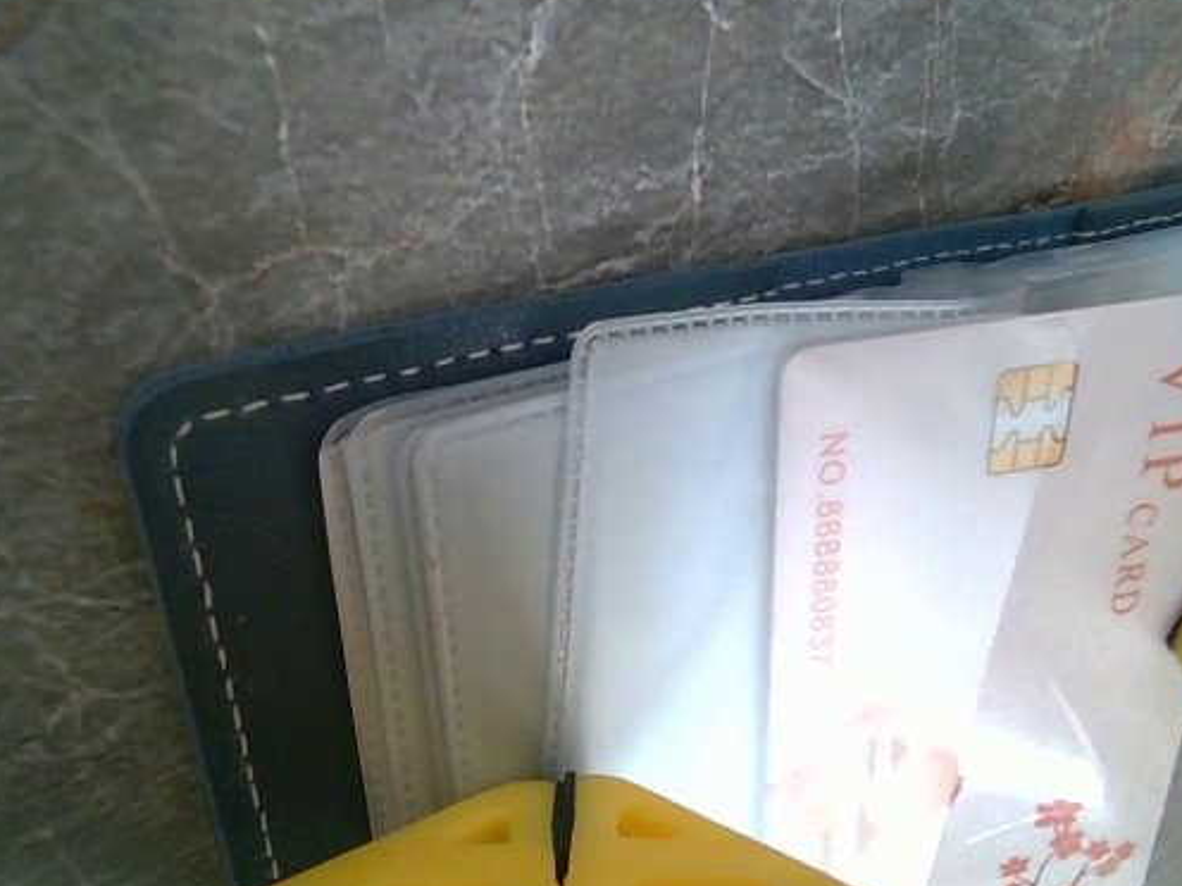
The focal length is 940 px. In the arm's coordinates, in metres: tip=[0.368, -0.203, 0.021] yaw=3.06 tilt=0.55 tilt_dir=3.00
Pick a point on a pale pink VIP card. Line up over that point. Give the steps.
Pale pink VIP card: at (940, 622)
Going straight down, the gripper lands at: (508, 764)
Gap right in the image ≈ 0.044 m
Gap up in the image ≈ 0.012 m
Image right, in the arm's axes = (cos(yaw), sin(yaw)) = (cos(3.06), sin(3.06)) = (-0.997, 0.082)
Image up, in the arm's axes = (-sin(yaw), cos(yaw)) = (-0.082, -0.997)
Move = gap right × image right + gap up × image up = 0.044 × (-0.997, 0.082) + 0.012 × (-0.082, -0.997) = (-0.045, -0.008) m
Target = tip + move = (0.368, -0.203) + (-0.045, -0.008) = (0.323, -0.211) m
Length of the move = √((-0.045)² + (-0.008)²) = 0.046 m
Lined up before moving (within 0.02 m)? 0.046 ≥ 0.02, so no
